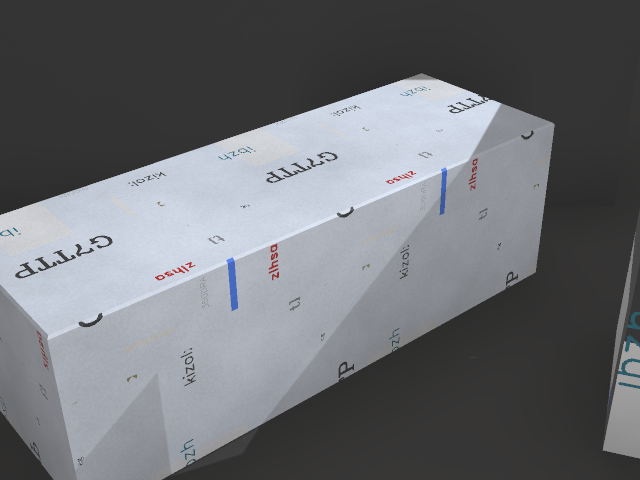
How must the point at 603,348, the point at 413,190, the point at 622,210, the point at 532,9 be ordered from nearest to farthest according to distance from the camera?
1. the point at 413,190
2. the point at 603,348
3. the point at 532,9
4. the point at 622,210

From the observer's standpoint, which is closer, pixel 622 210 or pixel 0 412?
pixel 0 412

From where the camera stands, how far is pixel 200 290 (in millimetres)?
261

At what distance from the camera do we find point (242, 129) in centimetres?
41.1

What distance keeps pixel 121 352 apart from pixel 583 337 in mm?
180

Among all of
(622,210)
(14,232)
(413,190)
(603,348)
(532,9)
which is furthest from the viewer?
(622,210)

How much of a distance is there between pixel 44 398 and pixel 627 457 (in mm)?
179

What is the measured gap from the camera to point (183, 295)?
0.846ft

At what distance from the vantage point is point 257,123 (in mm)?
409

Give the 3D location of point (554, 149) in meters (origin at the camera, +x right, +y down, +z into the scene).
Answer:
(0.107, -0.041, 0.414)

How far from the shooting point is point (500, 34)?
15.20 inches

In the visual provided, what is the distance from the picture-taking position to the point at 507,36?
386 mm

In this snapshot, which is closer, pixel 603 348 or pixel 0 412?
pixel 0 412

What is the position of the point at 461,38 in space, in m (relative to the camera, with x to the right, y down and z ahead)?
(0.061, -0.086, 0.387)

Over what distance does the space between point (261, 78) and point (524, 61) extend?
0.115m

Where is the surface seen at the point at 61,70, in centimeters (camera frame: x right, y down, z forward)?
(-11.3, -7.4, 39.7)

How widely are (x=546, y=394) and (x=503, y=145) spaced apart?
0.090 m

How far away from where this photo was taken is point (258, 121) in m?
0.408

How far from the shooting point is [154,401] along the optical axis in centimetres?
26.7

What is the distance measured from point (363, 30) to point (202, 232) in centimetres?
14.9

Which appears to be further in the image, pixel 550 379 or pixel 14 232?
pixel 550 379

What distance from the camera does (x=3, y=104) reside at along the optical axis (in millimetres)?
406

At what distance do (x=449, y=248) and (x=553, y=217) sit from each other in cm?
10.8
